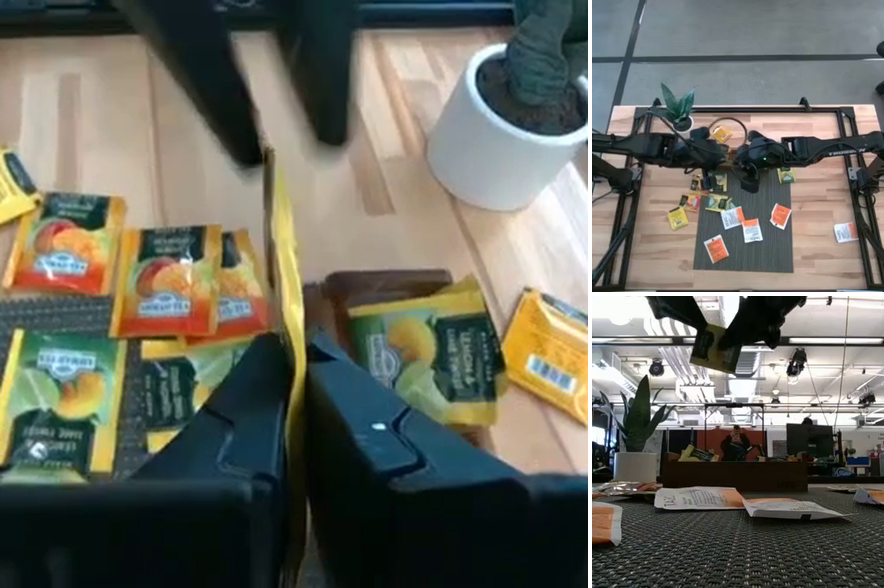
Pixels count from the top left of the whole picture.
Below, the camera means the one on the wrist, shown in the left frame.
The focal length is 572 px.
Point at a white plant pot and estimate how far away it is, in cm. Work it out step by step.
Pixel: (510, 134)
Edge pixels: (449, 98), (568, 163)
Apparent size = sqrt((568 - 449)**2 + (163 - 98)**2) = 136 px
Actual size ~ 8.9 cm
Distance from the camera = focal length * actual size / apparent size = 572 * 8.9 / 136 = 37.4 cm
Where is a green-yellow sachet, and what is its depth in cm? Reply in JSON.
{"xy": [431, 361], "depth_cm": 29.4}
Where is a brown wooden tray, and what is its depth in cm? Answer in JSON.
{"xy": [382, 290], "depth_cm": 31.2}
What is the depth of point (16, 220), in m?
0.375
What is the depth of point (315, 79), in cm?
9.0
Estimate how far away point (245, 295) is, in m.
0.357
